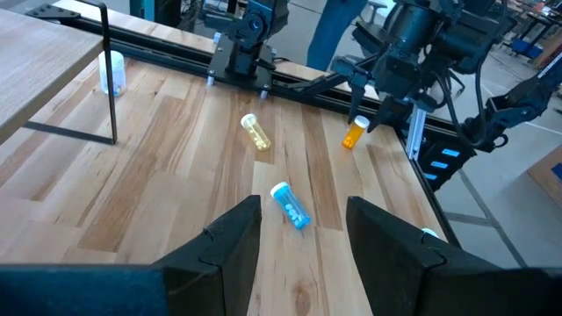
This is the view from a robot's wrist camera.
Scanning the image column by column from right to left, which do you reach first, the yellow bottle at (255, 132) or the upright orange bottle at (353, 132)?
the upright orange bottle
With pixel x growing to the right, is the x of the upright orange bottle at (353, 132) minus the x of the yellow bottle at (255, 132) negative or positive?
positive
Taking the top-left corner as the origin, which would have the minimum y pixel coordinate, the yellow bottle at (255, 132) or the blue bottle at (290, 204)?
the yellow bottle
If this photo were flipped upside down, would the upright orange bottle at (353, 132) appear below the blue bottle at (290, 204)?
yes
